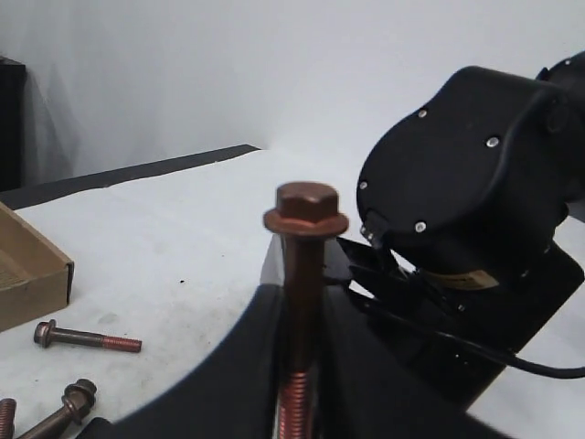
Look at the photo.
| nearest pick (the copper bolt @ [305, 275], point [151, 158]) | The copper bolt @ [305, 275] |
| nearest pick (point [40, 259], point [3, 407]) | Point [3, 407] |
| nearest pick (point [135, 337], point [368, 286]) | Point [368, 286] |
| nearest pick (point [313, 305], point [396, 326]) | Point [313, 305] |
